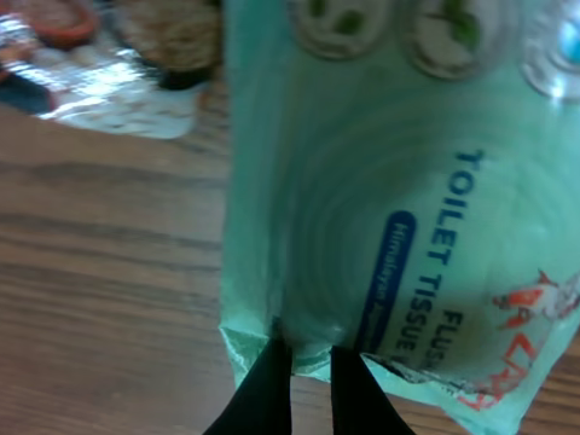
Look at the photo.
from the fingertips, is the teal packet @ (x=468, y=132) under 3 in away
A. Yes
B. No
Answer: A
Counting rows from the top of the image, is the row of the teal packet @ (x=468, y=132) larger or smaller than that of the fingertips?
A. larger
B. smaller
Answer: B
